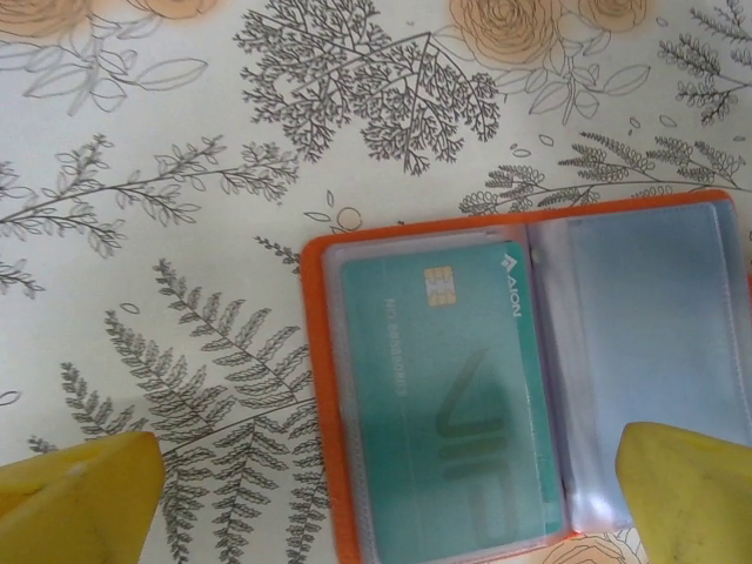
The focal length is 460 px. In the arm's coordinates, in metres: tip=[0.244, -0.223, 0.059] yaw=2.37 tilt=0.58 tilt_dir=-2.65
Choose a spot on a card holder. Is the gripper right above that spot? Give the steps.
Card holder: at (335, 414)
Where the gripper would land: (364, 419)
Gap right in the picture: about -0.007 m
Gap up in the picture: about 0.002 m
Picture right, in the arm's axes = (cos(yaw), sin(yaw)) = (cos(2.37), sin(2.37)) = (-0.717, 0.697)
Picture up, in the arm's axes = (-sin(yaw), cos(yaw)) = (-0.697, -0.717)
Move = gap right * picture right + gap up * picture up = -0.007 * (-0.717, 0.697) + 0.002 * (-0.697, -0.717) = (0.004, -0.006) m
Goal = tip + move = (0.244, -0.223) + (0.004, -0.006) = (0.248, -0.229) m
Length of the move = sqrt(0.004^2 + (-0.006)^2) = 0.007 m
Lined up (within 0.02 m)? 0.007 < 0.02, so yes
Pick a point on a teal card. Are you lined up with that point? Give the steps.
Teal card: at (447, 398)
Where the gripper would land: (364, 419)
Gap right in the picture: about 0.024 m
Gap up in the picture: about 0.005 m
Picture right, in the arm's axes = (cos(yaw), sin(yaw)) = (cos(2.37), sin(2.37)) = (-0.717, 0.697)
Picture up, in the arm's axes = (-sin(yaw), cos(yaw)) = (-0.697, -0.717)
Move = gap right * picture right + gap up * picture up = 0.024 * (-0.717, 0.697) + 0.005 * (-0.697, -0.717) = (-0.021, 0.013) m
Goal = tip + move = (0.244, -0.223) + (-0.021, 0.013) = (0.223, -0.210) m
Length of the move = sqrt((-0.021)^2 + 0.013^2) = 0.025 m
Lined up (within 0.02 m)? 0.025 >= 0.02, so no
